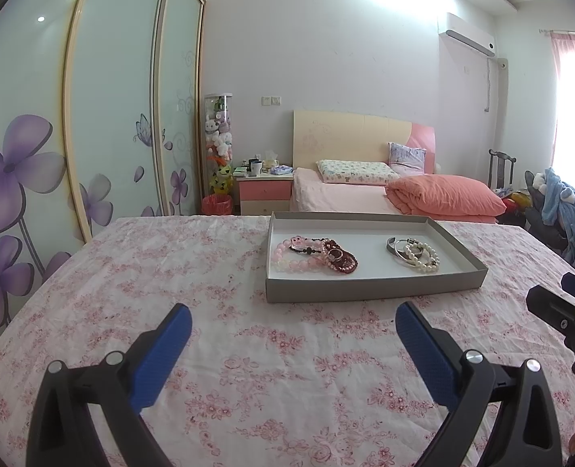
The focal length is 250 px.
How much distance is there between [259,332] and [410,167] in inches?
91.37

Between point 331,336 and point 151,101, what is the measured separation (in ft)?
5.21

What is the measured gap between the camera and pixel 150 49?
1006 mm

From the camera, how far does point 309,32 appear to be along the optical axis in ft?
5.72

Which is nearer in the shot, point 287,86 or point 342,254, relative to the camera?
point 342,254

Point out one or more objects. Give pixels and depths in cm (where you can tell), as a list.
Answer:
- white pearl bracelet (423, 256)
- pink floral cloth (254, 349): 22.2 cm
- pink bead bracelet (285, 256)
- dark red bead bracelet (342, 258)
- silver bangle (396, 245)
- shallow grey tray (371, 288): 27.6 cm

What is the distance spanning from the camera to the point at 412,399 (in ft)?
0.53

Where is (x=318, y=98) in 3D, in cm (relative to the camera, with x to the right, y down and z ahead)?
(28.3, -125.0, 204.2)

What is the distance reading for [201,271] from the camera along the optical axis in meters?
0.34

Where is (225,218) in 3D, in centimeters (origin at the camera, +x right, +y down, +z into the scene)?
(-13.0, -3.1, 51.1)

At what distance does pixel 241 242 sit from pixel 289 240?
8.4cm

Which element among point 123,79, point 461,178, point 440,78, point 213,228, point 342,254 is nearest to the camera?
point 342,254

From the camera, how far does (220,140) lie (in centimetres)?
197.2

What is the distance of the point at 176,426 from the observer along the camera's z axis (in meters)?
0.14

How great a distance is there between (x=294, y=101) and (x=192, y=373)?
229.9 centimetres

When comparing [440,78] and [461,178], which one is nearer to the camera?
[461,178]

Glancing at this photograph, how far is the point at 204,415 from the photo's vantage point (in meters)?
0.15

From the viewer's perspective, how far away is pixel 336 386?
18.4 centimetres
